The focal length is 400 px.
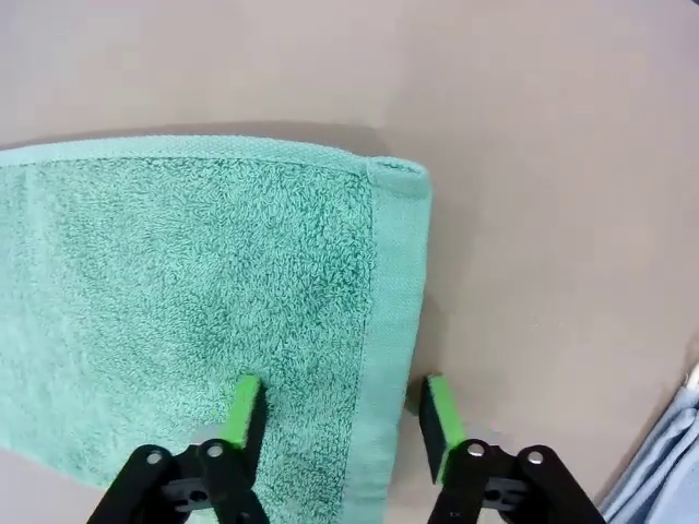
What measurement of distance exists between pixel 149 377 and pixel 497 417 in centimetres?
14.6

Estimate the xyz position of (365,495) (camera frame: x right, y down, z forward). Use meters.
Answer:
(0.006, 0.095, 0.149)

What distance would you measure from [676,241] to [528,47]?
10.1 centimetres

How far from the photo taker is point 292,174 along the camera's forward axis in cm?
11.9

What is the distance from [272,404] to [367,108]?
0.349 ft

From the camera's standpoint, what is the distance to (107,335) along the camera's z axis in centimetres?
14.1

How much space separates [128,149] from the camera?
119 millimetres

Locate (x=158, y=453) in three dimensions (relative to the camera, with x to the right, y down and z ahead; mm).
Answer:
(-50, 48, 87)

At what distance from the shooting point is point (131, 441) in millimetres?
152

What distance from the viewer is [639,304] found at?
5.34 inches

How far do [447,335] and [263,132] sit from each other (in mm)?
96

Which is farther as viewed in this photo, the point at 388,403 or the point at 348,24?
the point at 388,403

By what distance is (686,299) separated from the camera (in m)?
0.134

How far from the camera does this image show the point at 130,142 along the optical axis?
4.65 inches

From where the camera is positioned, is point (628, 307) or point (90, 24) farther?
point (628, 307)

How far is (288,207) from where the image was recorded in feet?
0.403

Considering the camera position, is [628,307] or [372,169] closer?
[372,169]

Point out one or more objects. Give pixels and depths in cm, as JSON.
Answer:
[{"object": "green towel", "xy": [196, 294], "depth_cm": 13.5}]
